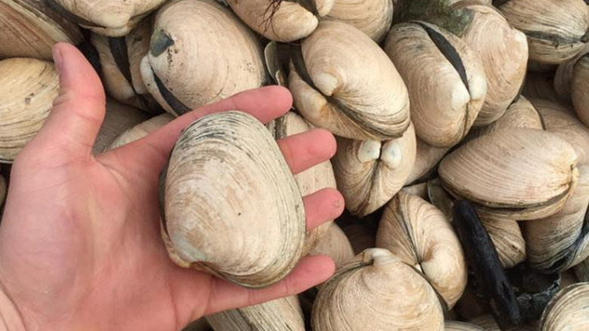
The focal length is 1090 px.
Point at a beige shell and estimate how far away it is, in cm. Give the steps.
Location: (233, 202)
Endpoints: (206, 116), (259, 286)
Span in the image = √((259 - 206)² + (286 - 116)²) = 178 px
Real span ≈ 8.1 cm
Distance = focal length × real span / span in the image = 1090 × 8.1 / 178 = 49.6 cm
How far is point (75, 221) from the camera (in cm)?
49.1
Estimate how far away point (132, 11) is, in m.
0.576
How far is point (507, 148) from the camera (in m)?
0.631
